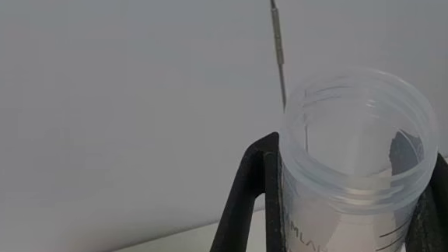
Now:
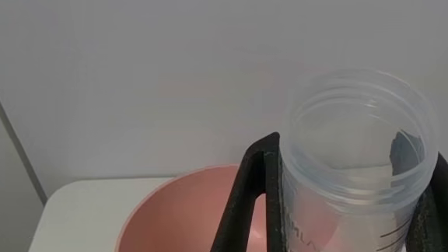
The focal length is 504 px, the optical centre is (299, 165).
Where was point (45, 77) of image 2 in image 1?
out of view
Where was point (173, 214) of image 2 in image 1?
out of view
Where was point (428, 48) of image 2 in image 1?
[219, 98]
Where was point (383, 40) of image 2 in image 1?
[168, 101]
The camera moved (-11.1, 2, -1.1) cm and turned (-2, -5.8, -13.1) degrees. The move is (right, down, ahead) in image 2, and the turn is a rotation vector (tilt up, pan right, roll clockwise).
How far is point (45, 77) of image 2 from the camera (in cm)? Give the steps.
In image 1: out of view, so can't triangulate
Estimated depth ≈ 39.3 cm
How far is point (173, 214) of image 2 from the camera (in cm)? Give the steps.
In image 1: out of view, so can't triangulate
Estimated depth ≈ 38.3 cm
